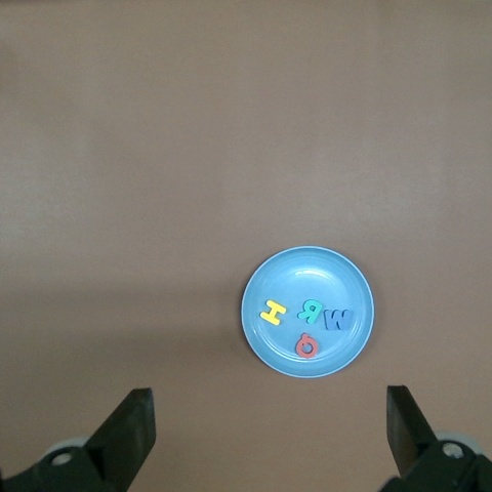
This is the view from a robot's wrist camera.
how far is the hand from the blue plate at (308,310) at the finger tips
Report lengths in inches. Roughly is fine. Spell it out.
Seventeen inches.
